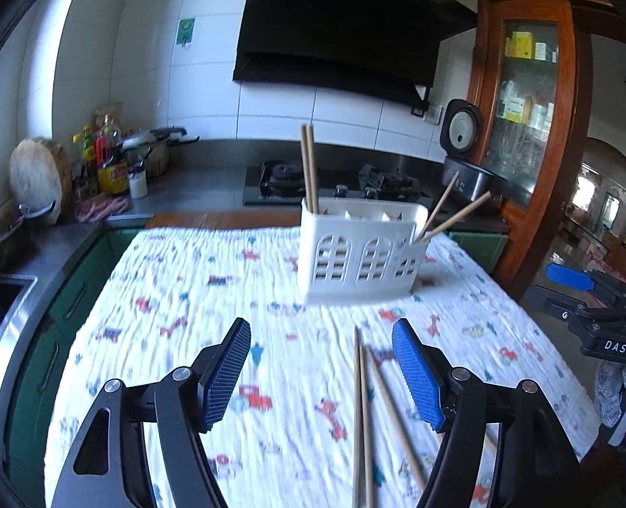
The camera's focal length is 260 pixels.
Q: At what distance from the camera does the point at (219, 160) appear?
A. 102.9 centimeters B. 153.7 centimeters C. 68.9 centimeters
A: A
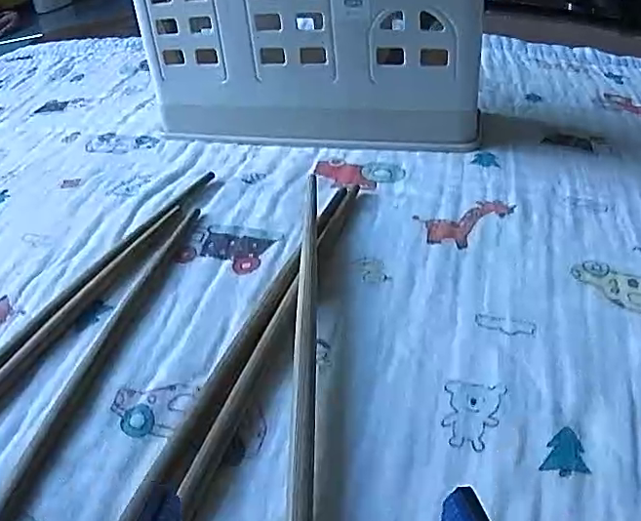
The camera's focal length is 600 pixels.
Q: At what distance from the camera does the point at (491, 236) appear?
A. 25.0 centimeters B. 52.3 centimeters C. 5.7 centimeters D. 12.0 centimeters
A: A
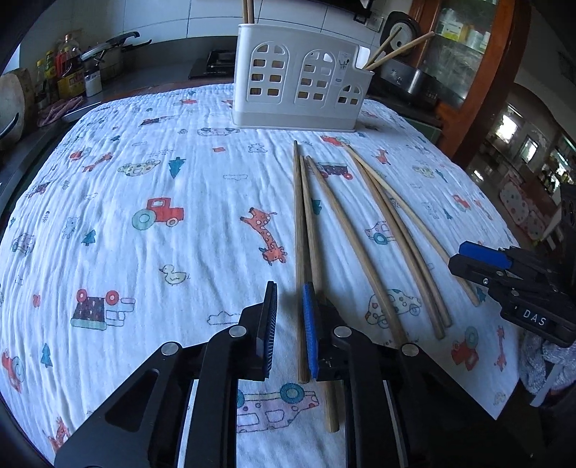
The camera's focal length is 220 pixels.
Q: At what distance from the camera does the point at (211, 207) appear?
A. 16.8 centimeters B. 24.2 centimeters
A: A
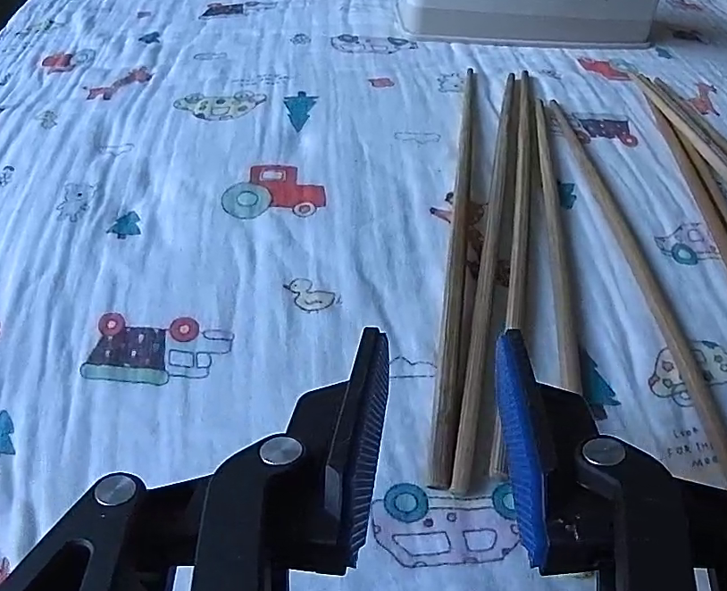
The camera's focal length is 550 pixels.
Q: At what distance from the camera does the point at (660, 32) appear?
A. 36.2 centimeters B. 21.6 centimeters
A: A
